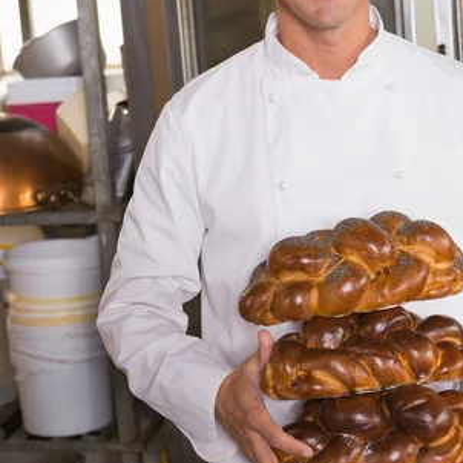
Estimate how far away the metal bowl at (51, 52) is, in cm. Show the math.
Opposite edges: (13, 63), (81, 63)
Real span ≈ 15.5 cm
Apparent span = 81 - 13 = 68 px
Focal length ≈ 1050 px
Depth = focal length · real span / apparent span = 1050 · 15.5 / 68 = 239.3 cm
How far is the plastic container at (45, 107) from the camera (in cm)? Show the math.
Opposite edges: (7, 87), (79, 86)
Real span ≈ 16.7 cm
Apparent span = √((79 - 7)² + (87 - 86)²) = 72 px
Depth = focal length · real span / apparent span = 1050 · 16.7 / 72 = 243.5 cm
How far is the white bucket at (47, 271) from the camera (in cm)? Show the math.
Opposite edges: (6, 273), (100, 265)
Real span ≈ 20.8 cm
Apparent span = √((100 - 6)² + (273 - 265)²) = 94 px
Depth = focal length · real span / apparent span = 1050 · 20.8 / 94 = 232.3 cm
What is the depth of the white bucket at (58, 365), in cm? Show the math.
Opposite edges: (58, 325), (58, 437)
Real span ≈ 25.0 cm
Apparent span = 437 - 325 = 112 px
Depth = focal length · real span / apparent span = 1050 · 25.0 / 112 = 234.4 cm
